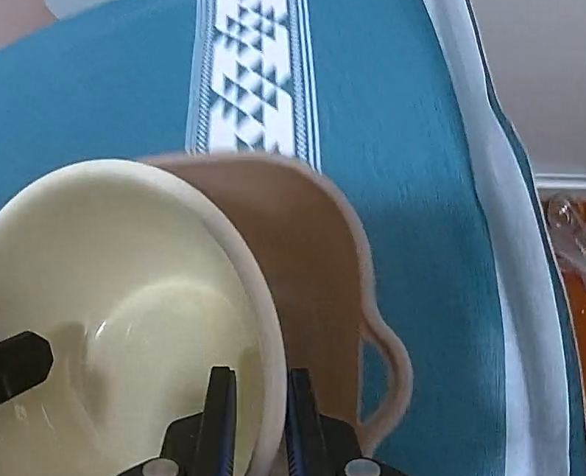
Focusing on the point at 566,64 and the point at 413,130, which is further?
the point at 566,64

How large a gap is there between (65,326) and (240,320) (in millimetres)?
63

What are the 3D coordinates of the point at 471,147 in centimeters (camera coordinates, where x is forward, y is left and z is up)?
(16.7, -7.1, 3.6)

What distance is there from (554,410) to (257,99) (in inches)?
7.10

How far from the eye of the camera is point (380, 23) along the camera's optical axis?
8.03 inches

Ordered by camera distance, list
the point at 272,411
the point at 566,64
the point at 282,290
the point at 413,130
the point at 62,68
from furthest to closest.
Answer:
1. the point at 566,64
2. the point at 62,68
3. the point at 413,130
4. the point at 282,290
5. the point at 272,411

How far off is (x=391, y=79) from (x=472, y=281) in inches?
3.77

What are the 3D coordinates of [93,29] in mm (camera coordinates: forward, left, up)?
(275, 139, 151)

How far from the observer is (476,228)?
0.166 m

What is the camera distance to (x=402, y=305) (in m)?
0.165

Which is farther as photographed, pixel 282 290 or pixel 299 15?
pixel 299 15

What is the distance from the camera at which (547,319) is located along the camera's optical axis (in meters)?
0.124

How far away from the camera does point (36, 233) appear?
12.5 centimetres

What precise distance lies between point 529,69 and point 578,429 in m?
0.492

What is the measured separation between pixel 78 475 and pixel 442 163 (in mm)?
179

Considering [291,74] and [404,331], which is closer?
[404,331]

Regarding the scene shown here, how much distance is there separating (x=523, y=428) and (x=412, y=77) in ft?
0.497

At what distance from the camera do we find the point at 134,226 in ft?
0.424

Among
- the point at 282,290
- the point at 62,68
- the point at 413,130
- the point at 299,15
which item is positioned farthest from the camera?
the point at 62,68

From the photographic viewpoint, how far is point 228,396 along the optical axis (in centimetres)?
10.0

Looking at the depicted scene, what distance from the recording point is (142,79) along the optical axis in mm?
239

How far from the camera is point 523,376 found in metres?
0.142

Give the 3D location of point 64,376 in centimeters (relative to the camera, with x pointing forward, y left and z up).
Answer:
(13.9, 7.9, -4.9)
